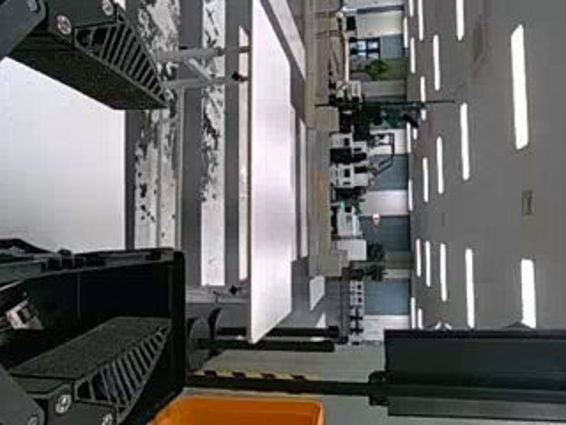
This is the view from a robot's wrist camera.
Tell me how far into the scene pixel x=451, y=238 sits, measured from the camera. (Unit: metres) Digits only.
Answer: 7.148
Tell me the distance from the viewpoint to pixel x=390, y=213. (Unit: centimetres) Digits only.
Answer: 1039.9
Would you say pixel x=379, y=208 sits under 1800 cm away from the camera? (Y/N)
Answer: Y
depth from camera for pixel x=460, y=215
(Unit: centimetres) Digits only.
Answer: 652.2
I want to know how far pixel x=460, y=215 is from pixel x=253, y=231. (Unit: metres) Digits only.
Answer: 6.152
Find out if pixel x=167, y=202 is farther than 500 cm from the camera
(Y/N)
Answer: N
